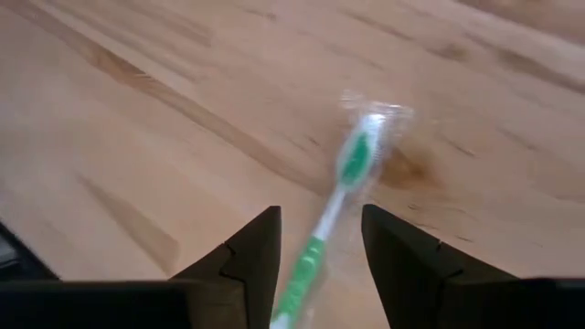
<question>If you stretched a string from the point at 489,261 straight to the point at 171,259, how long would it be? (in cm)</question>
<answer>Roughly 18.6cm</answer>
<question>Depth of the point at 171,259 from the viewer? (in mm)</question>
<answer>Roughly 201mm</answer>
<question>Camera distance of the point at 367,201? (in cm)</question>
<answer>Roughly 13.4cm</answer>
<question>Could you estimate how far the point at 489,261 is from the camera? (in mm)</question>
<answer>Roughly 118mm</answer>
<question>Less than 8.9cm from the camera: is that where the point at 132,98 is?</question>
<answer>Nope</answer>
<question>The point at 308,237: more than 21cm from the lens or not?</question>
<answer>Nope</answer>
